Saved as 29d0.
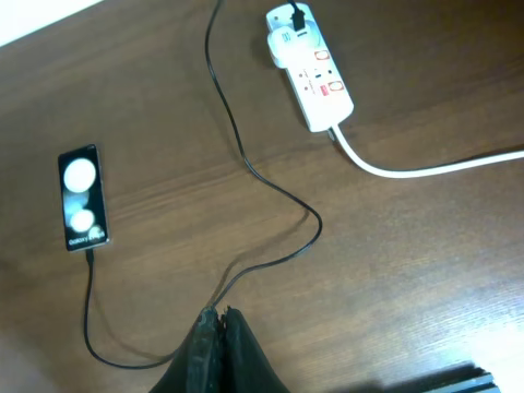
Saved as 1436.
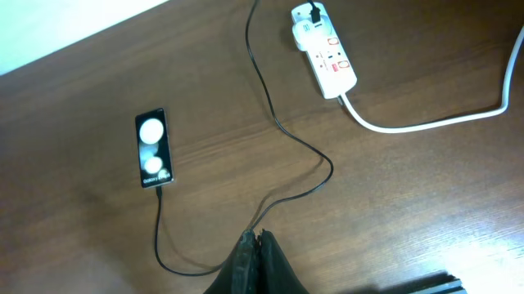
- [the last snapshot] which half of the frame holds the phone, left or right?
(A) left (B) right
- A
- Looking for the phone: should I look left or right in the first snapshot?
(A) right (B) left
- B
